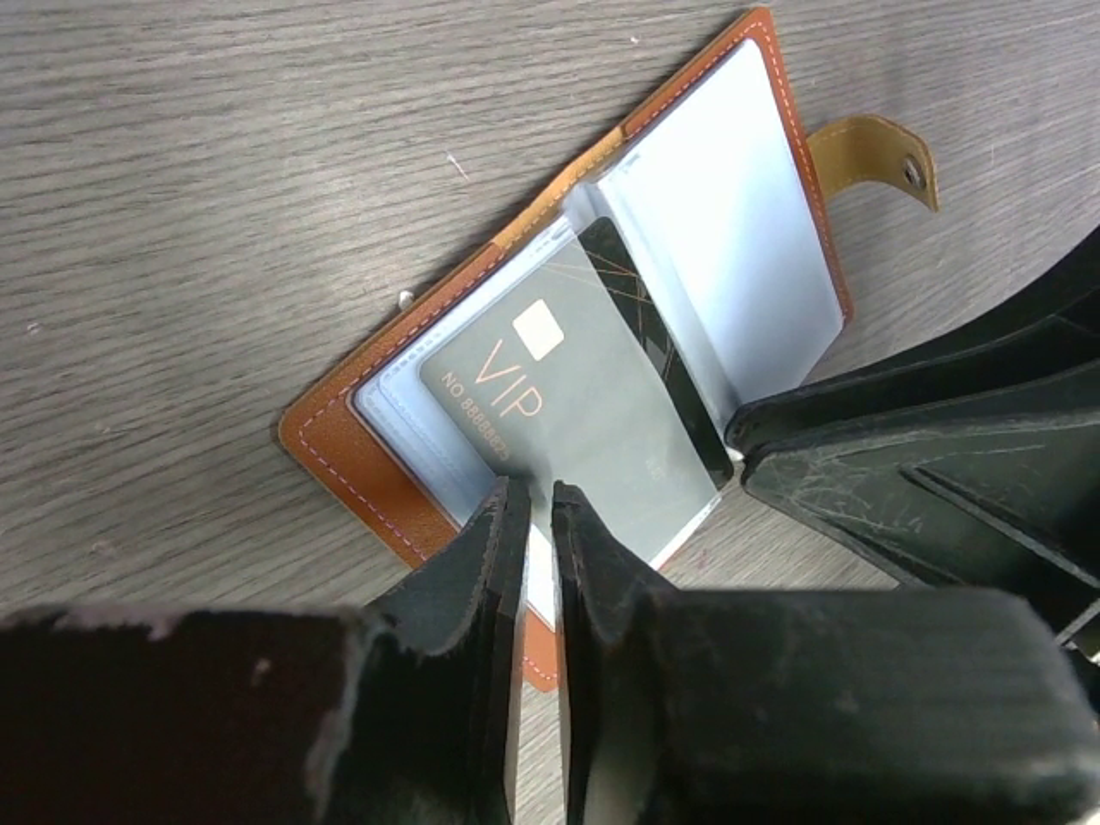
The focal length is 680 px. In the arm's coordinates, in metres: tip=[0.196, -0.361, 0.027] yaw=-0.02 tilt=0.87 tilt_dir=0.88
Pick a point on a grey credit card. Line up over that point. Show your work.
Grey credit card: pixel (550, 413)
Where the gripper would land: (502, 482)
Gap right in the picture ≈ 0.006 m
Gap up in the picture ≈ 0.018 m
Picture right, in the arm's axes = (cos(yaw), sin(yaw)) = (cos(-0.02), sin(-0.02)) = (1.000, -0.020)
Picture up, in the arm's axes = (-sin(yaw), cos(yaw)) = (0.020, 1.000)
Move = gap right * picture right + gap up * picture up = 0.006 * (1.000, -0.020) + 0.018 * (0.020, 1.000) = (0.006, 0.018) m
Goal = tip + move = (0.196, -0.361) + (0.006, 0.018) = (0.202, -0.343) m
Length of the move = sqrt(0.006^2 + 0.018^2) = 0.019 m
Already lined up (within 0.02 m)? 0.019 < 0.02, so yes
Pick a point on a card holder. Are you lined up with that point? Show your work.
Card holder: pixel (344, 451)
Where the gripper would land: (502, 482)
Gap right in the picture ≈ -0.039 m
Gap up in the picture ≈ 0.015 m
Picture right, in the arm's axes = (cos(yaw), sin(yaw)) = (cos(-0.02), sin(-0.02)) = (1.000, -0.020)
Picture up, in the arm's axes = (-sin(yaw), cos(yaw)) = (0.020, 1.000)
Move = gap right * picture right + gap up * picture up = -0.039 * (1.000, -0.020) + 0.015 * (0.020, 1.000) = (-0.039, 0.016) m
Goal = tip + move = (0.196, -0.361) + (-0.039, 0.016) = (0.157, -0.345) m
Length of the move = sqrt((-0.039)^2 + 0.016^2) = 0.042 m
Lined up (within 0.02 m)? 0.042 >= 0.02, so no
